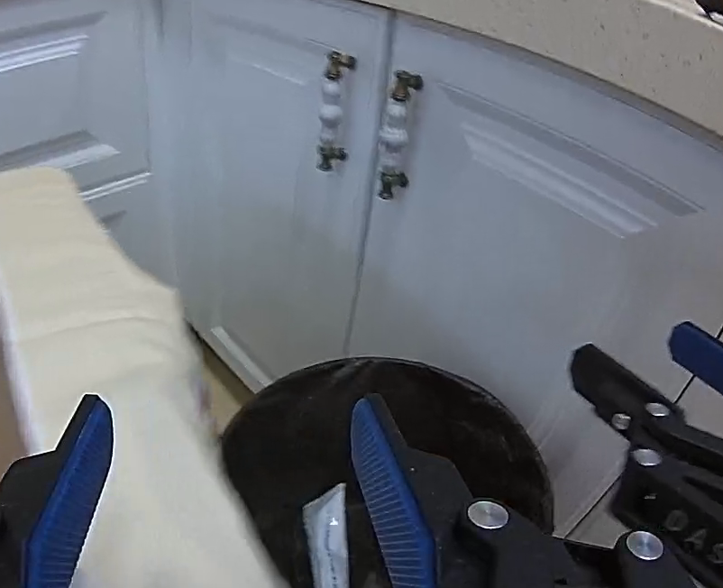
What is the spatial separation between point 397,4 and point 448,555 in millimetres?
411

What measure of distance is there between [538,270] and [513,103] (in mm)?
131

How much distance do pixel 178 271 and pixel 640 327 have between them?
0.769m

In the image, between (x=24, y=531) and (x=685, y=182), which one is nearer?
(x=24, y=531)

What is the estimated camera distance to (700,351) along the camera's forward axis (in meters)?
0.206

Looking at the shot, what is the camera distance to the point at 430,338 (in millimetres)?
557

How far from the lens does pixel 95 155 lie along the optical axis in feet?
2.324

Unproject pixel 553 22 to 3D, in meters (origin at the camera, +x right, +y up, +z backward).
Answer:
(0.132, 0.168, -0.315)

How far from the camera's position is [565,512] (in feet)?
1.646

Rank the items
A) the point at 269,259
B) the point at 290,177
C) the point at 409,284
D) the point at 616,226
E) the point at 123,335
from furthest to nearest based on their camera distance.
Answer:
the point at 269,259, the point at 290,177, the point at 409,284, the point at 616,226, the point at 123,335

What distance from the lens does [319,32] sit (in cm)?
49.0

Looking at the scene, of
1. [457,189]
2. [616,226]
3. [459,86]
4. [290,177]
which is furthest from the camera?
[290,177]

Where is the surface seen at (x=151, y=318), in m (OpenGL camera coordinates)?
(-0.105, -0.013, -0.267)

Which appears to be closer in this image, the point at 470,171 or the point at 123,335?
the point at 123,335

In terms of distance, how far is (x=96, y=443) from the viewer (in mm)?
104

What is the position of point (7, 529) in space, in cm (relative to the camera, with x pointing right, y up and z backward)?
(-5.3, -3.9, -6.9)

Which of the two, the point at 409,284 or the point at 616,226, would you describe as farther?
the point at 409,284

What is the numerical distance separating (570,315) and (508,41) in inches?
8.39

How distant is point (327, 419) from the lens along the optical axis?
1.638 feet

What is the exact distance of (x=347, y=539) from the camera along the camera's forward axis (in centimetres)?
47.4

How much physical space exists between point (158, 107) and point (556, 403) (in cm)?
64.5

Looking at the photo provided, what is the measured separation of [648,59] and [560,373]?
26.6cm

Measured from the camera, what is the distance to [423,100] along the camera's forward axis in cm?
45.0
